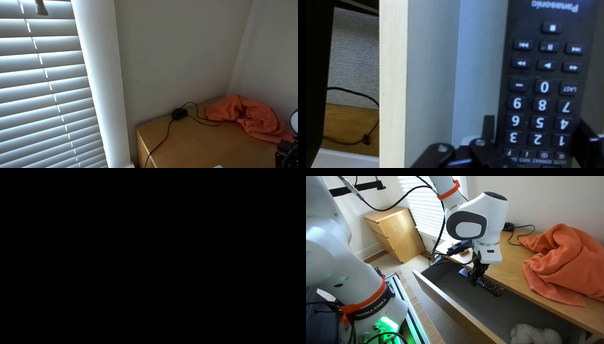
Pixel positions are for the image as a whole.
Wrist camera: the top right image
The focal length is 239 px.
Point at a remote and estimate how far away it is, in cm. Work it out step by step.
Pixel: (544, 75)
Endpoints: (501, 77), (584, 85)
Size in pixels = sqrt((584 - 501)^2 + (85 - 77)^2) = 83 px
Real size ≈ 4.9 cm
Depth = focal length * real size / size in pixels = 239 * 4.9 / 83 = 14.1 cm
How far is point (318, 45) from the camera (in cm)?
27.4
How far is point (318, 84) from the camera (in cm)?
28.9
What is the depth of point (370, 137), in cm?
115.8
